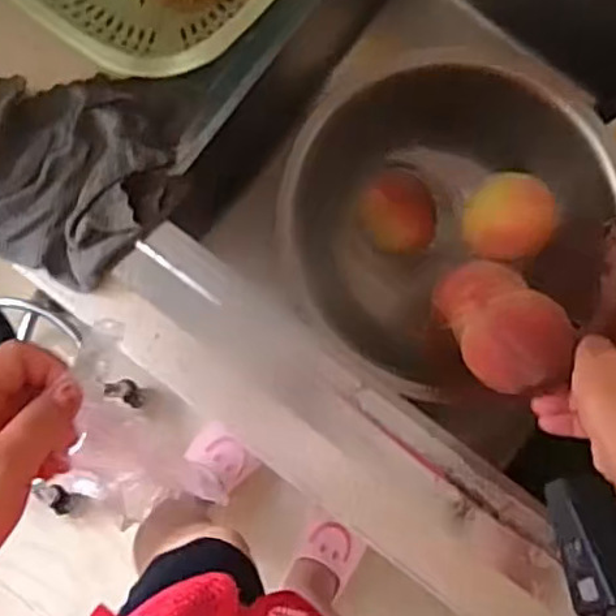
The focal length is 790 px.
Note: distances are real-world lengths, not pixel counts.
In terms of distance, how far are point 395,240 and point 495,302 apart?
0.159 metres

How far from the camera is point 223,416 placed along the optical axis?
1.905 ft

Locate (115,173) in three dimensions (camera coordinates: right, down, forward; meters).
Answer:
(-0.137, -0.095, 0.545)

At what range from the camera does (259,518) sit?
4.386 feet

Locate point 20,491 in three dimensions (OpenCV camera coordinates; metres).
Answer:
(-0.136, 0.086, 0.363)

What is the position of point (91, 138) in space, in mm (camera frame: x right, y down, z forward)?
(-159, -124, 563)

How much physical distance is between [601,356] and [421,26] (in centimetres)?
43.7

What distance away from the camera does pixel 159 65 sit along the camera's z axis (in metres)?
0.513

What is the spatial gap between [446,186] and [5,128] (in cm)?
39.0

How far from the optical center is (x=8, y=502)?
35.8cm

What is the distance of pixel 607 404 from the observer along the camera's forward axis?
0.492 meters

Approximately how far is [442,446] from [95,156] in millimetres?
328

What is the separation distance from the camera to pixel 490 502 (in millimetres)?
569

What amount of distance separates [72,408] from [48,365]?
28mm

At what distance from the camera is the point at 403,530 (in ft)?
1.922

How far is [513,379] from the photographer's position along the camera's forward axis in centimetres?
57.4

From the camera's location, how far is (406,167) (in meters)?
0.725
